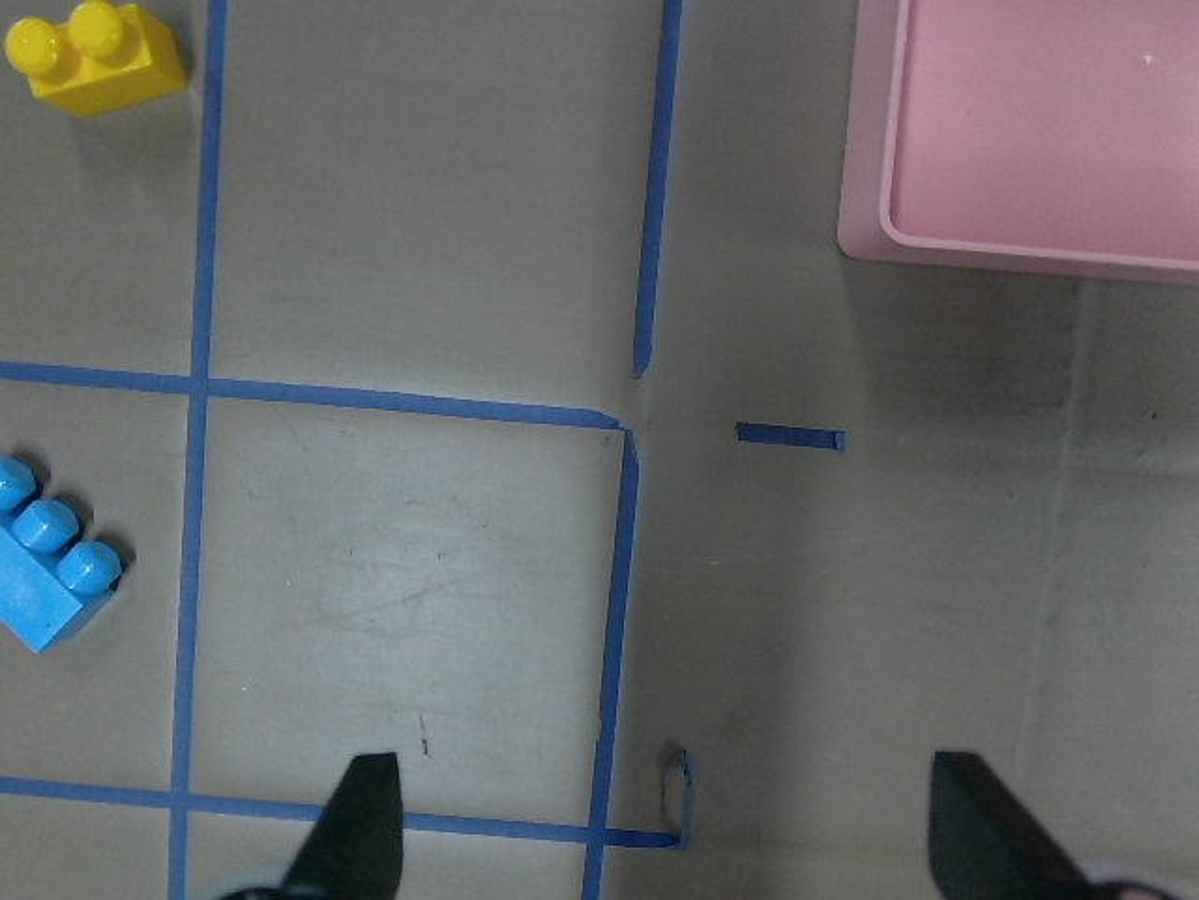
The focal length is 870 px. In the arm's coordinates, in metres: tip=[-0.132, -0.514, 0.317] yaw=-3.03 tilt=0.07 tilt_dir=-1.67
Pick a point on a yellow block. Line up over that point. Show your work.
Yellow block: pixel (96, 59)
Going straight down, the gripper lands at: (623, 530)
Gap right in the picture ≈ -0.249 m
Gap up in the picture ≈ 0.241 m
Picture right, in the arm's axes = (cos(yaw), sin(yaw)) = (cos(-3.03), sin(-3.03)) = (-0.994, -0.111)
Picture up, in the arm's axes = (-sin(yaw), cos(yaw)) = (0.111, -0.994)
Move = gap right × picture right + gap up × picture up = -0.249 × (-0.994, -0.111) + 0.241 × (0.111, -0.994) = (0.274, -0.212) m
Target = tip + move = (-0.132, -0.514) + (0.274, -0.212) = (0.142, -0.726) m
Length of the move = √(0.274² + (-0.212)²) = 0.346 m
Lined up to begin with (within 0.02 m)? 0.346 ≥ 0.02, so no
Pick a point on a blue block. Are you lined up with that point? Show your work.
Blue block: pixel (47, 563)
Going straight down, the gripper lands at: (623, 530)
Gap right in the picture ≈ -0.308 m
Gap up in the picture ≈ -0.007 m
Picture right, in the arm's axes = (cos(yaw), sin(yaw)) = (cos(-3.03), sin(-3.03)) = (-0.994, -0.111)
Picture up, in the arm's axes = (-sin(yaw), cos(yaw)) = (0.111, -0.994)
Move = gap right × picture right + gap up × picture up = -0.308 × (-0.994, -0.111) + (-0.007) × (0.111, -0.994) = (0.305, 0.041) m
Target = tip + move = (-0.132, -0.514) + (0.305, 0.041) = (0.173, -0.473) m
Length of the move = √(0.305² + 0.041²) = 0.308 m
Lined up (within 0.02 m)? 0.308 ≥ 0.02, so no
